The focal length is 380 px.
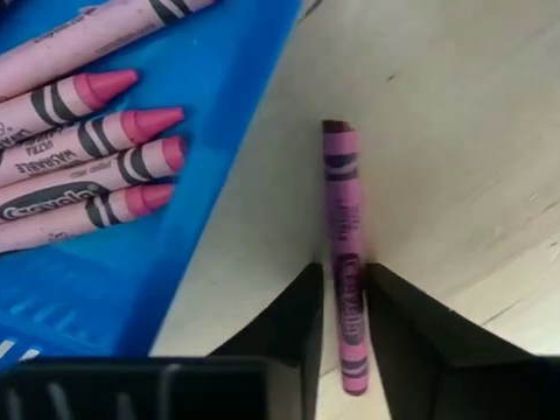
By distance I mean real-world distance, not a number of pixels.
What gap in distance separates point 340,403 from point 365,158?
0.076 metres

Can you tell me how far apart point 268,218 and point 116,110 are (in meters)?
0.043

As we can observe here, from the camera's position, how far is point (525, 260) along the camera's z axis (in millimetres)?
97

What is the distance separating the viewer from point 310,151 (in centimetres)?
9.0

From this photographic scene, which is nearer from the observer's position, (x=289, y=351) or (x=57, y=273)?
(x=289, y=351)

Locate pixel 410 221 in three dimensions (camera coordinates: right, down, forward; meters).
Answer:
(0.034, 0.003, 0.094)

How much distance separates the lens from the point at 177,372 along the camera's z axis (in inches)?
1.40

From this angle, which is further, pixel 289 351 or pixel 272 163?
pixel 272 163

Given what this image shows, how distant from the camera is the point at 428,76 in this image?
8.3 cm

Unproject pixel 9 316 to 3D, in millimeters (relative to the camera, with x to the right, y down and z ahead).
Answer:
(-73, 29, 109)

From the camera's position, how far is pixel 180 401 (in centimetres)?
3.7

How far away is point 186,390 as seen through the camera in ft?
0.119

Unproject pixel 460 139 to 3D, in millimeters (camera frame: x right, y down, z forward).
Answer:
(44, -17, 87)

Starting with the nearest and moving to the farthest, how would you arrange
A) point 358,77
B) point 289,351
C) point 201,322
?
point 289,351
point 358,77
point 201,322

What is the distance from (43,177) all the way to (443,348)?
9.3 centimetres

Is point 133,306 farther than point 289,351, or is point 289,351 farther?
point 133,306

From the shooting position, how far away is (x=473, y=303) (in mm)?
102

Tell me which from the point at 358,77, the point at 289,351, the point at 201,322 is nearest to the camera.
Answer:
the point at 289,351

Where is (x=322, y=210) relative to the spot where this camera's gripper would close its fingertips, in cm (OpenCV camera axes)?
(-1.0, -1.9, -1.3)

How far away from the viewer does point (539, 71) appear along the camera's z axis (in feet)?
0.267

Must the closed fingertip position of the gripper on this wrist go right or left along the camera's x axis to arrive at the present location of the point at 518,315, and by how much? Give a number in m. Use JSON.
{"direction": "right", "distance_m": 0.048}

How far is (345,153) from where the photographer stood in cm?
8.8

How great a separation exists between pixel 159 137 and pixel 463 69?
0.234 feet

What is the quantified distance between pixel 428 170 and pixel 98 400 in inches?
3.18

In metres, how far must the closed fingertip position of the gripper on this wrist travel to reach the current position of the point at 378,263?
0.012

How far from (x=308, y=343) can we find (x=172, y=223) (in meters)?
0.049

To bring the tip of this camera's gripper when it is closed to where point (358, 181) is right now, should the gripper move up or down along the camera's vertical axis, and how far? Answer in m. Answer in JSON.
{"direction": "up", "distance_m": 0.026}
